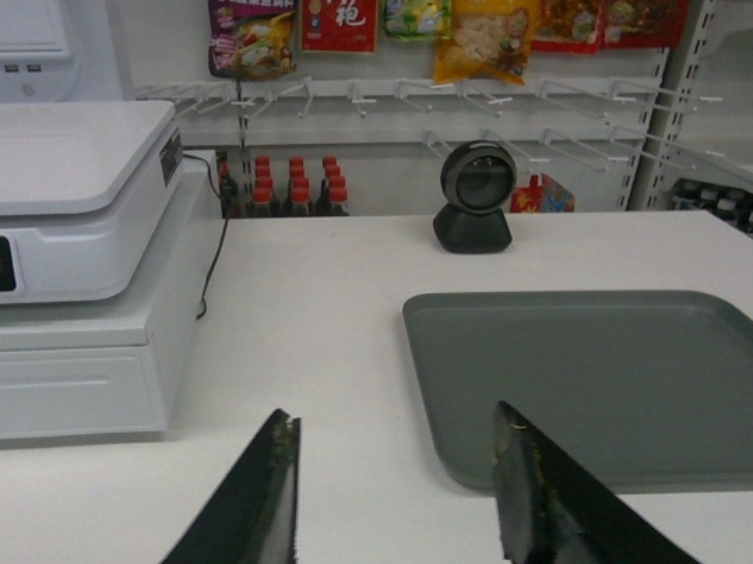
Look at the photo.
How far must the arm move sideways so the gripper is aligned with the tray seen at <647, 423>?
237 mm right
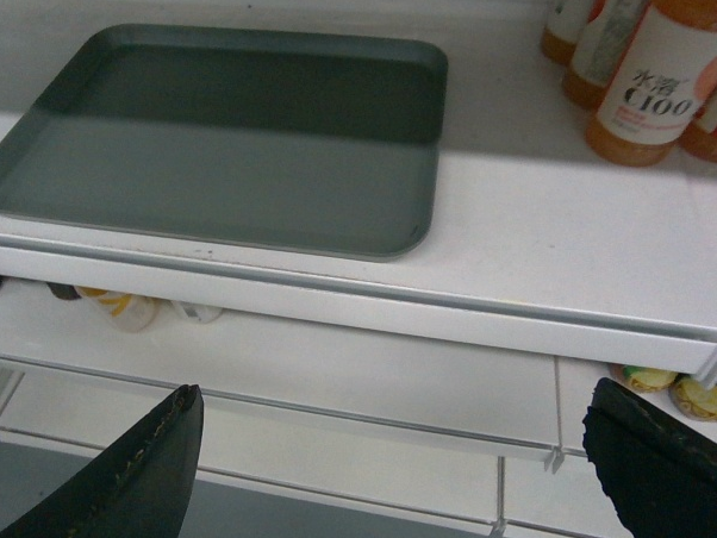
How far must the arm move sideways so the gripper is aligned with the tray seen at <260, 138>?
82 mm left
